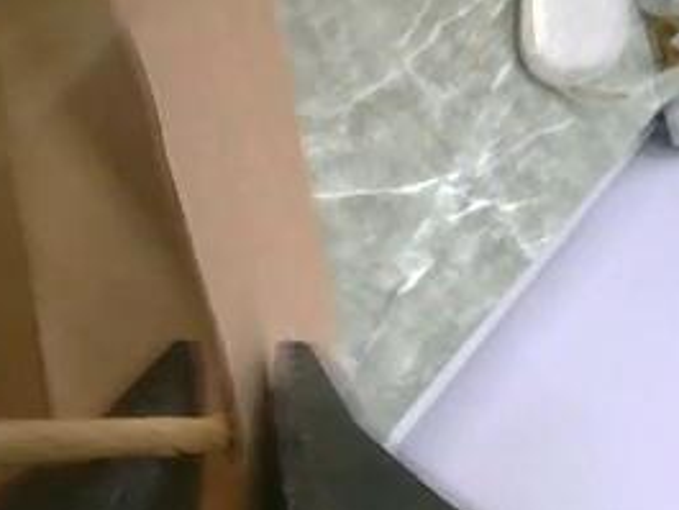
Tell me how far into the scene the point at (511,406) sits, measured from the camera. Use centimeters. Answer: 62.7 centimeters.
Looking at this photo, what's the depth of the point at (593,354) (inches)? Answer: 24.7 inches.
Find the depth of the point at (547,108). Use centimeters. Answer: 63.9 centimeters.
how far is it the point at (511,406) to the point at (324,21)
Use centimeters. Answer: 26.2 centimeters.
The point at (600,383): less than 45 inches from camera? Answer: Yes.
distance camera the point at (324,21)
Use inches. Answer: 20.8 inches.
